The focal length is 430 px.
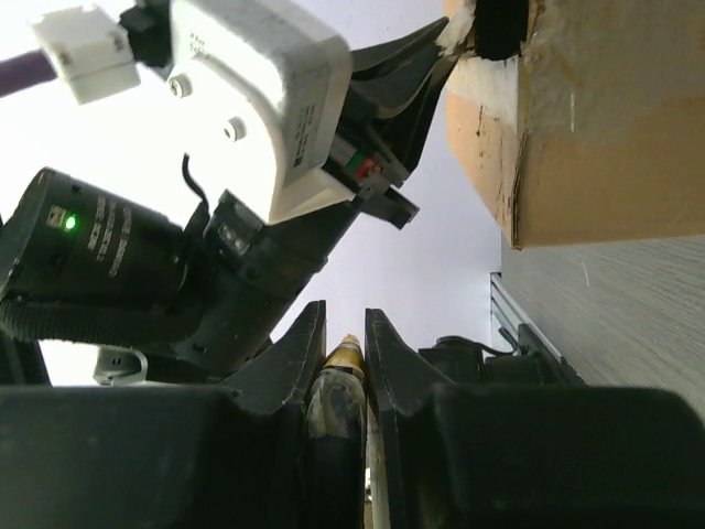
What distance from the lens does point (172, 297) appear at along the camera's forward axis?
17.8 centimetres

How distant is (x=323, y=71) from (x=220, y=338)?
0.139m

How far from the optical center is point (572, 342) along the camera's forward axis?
41.6 centimetres

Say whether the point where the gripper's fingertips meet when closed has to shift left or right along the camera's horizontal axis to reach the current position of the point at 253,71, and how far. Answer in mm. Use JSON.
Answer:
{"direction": "left", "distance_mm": 19}

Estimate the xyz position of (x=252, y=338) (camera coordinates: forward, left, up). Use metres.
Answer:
(0.206, 0.048, -0.036)

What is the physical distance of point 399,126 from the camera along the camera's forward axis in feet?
0.688

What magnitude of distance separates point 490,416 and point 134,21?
0.116 metres

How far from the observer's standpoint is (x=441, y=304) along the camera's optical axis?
2.612 ft

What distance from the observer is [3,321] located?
0.145 m

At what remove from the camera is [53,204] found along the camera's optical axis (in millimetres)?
142

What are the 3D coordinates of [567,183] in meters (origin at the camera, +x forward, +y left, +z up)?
(0.174, -0.087, 0.033)

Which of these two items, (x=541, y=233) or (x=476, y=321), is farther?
(x=476, y=321)

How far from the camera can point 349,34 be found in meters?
0.700

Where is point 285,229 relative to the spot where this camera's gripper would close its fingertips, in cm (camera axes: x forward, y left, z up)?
(3.4, 2.6, 3.2)

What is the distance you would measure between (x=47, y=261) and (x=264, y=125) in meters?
0.097

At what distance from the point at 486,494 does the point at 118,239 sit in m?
0.160

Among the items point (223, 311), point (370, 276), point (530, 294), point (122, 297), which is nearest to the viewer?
point (122, 297)

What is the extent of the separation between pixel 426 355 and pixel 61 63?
42.7cm

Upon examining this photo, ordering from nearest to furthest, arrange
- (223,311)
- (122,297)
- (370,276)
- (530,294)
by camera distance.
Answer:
1. (122,297)
2. (223,311)
3. (530,294)
4. (370,276)

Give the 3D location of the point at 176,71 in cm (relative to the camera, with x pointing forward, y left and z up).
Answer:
(10.1, 4.2, 4.5)

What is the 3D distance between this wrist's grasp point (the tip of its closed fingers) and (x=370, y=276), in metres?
0.647

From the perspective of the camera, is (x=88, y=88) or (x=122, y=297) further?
(x=122, y=297)

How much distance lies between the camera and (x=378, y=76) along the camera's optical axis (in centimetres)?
19.0

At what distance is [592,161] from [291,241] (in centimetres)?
12.7

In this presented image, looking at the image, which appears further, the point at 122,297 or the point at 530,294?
the point at 530,294

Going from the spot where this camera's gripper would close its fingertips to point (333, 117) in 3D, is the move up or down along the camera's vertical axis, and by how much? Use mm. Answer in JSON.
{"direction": "up", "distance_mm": 58}

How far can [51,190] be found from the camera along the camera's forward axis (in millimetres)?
144
